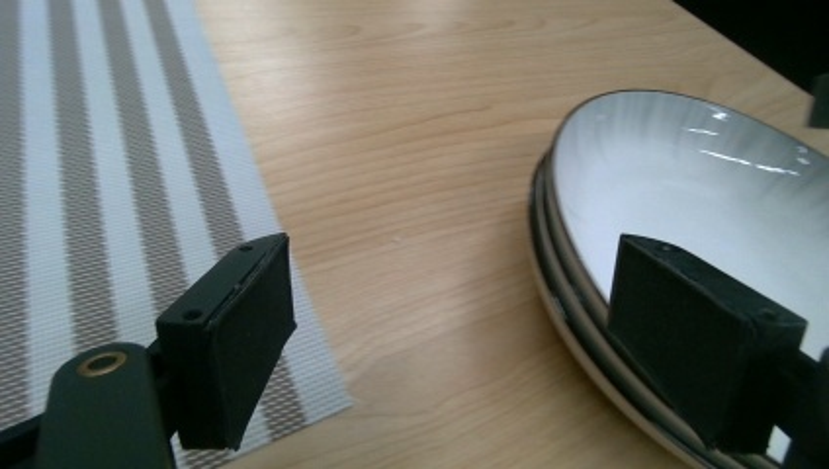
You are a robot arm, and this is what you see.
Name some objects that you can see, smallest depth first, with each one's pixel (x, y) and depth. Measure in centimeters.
1. striped gray placemat: [128, 170]; 17.2 cm
2. white ceramic plate: [743, 196]; 21.4 cm

